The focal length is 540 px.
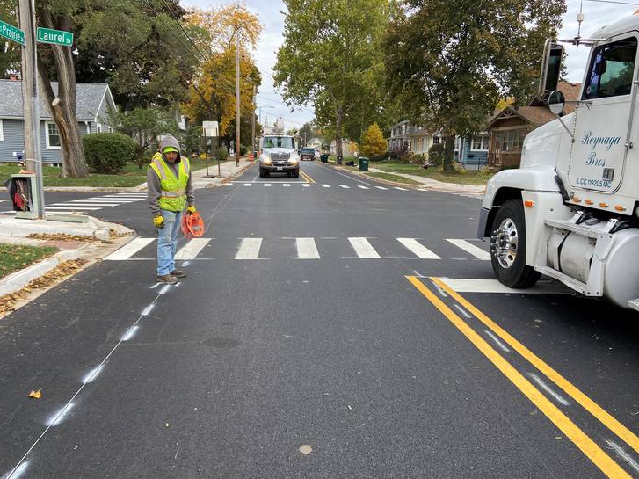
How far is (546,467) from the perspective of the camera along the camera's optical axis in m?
3.11

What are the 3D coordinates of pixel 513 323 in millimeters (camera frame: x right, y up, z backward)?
(2078, -903, -5743)

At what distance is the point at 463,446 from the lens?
331cm

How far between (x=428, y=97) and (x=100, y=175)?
22.0 meters

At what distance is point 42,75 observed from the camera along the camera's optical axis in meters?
23.2

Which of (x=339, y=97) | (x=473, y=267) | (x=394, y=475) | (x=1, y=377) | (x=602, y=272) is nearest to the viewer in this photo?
(x=394, y=475)

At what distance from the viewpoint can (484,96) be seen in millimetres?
33283

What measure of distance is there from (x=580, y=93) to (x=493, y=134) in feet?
139

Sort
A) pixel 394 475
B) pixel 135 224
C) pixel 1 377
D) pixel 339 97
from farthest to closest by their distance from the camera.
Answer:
1. pixel 339 97
2. pixel 135 224
3. pixel 1 377
4. pixel 394 475

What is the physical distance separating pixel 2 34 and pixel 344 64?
47.9m

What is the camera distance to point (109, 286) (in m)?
7.08

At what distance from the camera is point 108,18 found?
22692mm

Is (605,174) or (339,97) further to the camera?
(339,97)

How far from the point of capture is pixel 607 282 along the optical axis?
4918 mm

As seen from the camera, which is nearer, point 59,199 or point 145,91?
point 59,199

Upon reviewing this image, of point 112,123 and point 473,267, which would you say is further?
point 112,123

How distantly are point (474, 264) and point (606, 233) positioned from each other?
12.3 feet

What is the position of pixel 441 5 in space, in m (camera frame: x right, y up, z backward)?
(7.20, 13.78, -31.85)

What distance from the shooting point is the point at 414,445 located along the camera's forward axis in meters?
3.32

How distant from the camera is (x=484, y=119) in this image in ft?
114

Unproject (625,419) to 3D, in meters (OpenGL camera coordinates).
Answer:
(2.10, -1.24, -3.69)

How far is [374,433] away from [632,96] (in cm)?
395

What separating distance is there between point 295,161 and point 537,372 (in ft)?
91.3
